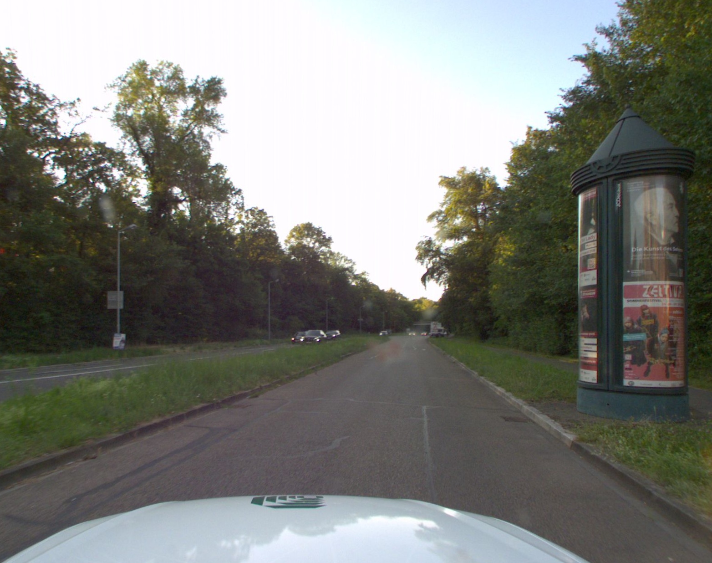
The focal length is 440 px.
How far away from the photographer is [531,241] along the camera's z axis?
80.3 ft

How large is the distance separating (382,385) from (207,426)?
663cm

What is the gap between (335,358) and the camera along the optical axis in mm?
22680

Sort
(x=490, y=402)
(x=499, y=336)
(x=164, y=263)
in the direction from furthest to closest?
(x=499, y=336) > (x=164, y=263) > (x=490, y=402)

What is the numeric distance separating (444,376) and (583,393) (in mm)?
7418

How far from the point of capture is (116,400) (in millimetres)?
6886

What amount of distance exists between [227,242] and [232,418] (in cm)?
4501

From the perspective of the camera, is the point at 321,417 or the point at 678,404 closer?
the point at 321,417

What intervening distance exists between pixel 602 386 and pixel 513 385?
12.7 feet

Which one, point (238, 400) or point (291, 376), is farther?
point (291, 376)

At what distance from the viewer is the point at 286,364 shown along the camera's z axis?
52.7ft

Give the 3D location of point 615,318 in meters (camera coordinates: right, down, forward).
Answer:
(4.24, 0.66, 8.27)

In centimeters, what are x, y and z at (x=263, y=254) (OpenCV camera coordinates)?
(-1362, -385, 6297)

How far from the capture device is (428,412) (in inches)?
343

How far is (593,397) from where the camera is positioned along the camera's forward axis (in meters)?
8.33

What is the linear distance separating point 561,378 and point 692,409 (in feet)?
10.5

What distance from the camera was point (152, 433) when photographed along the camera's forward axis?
617cm

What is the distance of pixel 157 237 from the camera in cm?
2884

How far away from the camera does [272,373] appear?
43.7ft

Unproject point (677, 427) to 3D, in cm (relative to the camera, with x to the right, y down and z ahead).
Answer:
(415, 194, 649)

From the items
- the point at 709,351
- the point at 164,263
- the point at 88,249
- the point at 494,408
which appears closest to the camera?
the point at 494,408

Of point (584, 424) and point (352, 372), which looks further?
point (352, 372)

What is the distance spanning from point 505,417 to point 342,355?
16566 mm
